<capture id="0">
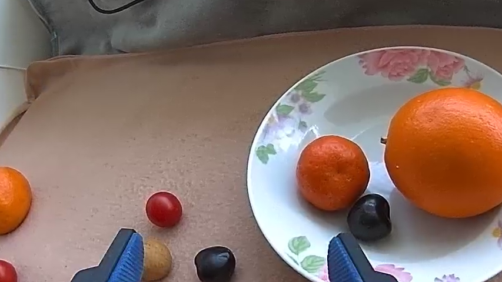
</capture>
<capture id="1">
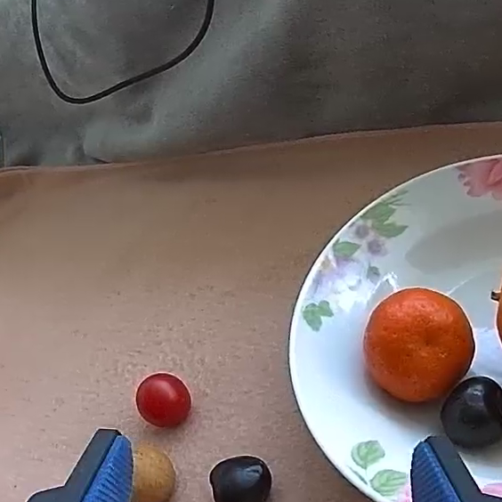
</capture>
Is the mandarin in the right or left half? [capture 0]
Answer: Right
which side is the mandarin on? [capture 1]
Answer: Right
